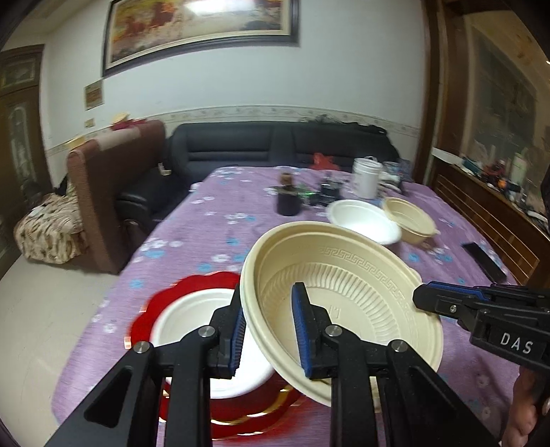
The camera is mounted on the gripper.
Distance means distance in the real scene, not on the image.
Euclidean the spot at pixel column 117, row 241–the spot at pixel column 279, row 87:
170 cm
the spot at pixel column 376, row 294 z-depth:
16 cm
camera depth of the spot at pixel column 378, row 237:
42 cm
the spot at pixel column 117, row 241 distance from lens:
122 cm
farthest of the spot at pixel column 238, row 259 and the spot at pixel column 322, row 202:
the spot at pixel column 322, row 202
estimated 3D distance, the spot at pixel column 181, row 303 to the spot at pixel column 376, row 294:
21 cm
